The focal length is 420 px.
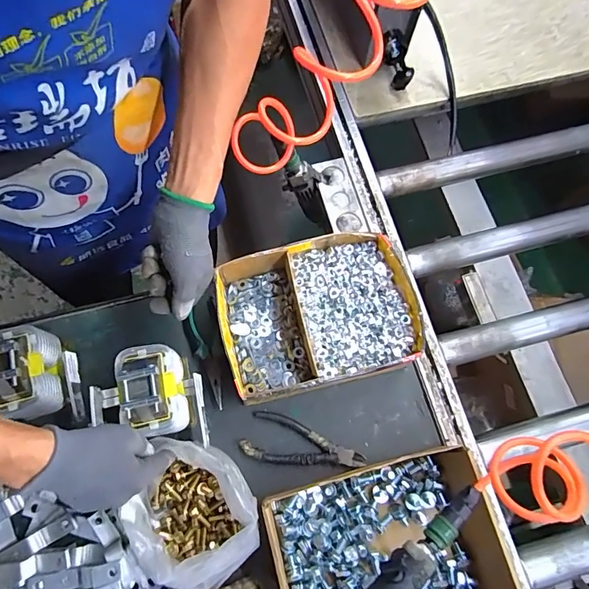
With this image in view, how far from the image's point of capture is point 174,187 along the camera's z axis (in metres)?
0.44

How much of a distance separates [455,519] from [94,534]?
0.41 m

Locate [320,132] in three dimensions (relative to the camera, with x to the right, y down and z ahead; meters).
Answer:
(0.031, -0.194, 0.518)

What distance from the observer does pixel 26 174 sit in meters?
0.44

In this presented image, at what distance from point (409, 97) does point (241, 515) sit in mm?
705

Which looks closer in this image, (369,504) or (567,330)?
(369,504)

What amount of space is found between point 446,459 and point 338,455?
130 millimetres

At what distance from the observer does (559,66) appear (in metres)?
0.79

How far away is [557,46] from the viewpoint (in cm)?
80.7

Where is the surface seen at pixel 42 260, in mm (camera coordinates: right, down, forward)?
(-378, -50, 620)

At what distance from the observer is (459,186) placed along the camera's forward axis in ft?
3.20

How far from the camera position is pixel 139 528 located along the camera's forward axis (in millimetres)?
454

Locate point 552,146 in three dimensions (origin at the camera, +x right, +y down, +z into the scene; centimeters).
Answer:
(44.0, -25.2, 75.3)

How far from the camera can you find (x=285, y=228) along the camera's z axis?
151.4cm

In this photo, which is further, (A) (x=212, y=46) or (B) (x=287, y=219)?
(B) (x=287, y=219)

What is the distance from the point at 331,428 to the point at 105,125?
446mm

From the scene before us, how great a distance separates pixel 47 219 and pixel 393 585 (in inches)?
22.06

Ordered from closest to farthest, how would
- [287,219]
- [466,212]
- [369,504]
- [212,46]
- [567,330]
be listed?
[212,46]
[369,504]
[567,330]
[466,212]
[287,219]

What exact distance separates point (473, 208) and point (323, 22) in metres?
0.49

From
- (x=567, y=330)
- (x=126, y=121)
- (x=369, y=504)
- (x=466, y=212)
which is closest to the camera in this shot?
(x=126, y=121)

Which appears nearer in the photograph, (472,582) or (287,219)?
(472,582)

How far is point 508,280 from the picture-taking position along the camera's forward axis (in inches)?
35.96

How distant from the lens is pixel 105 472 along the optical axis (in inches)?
15.75
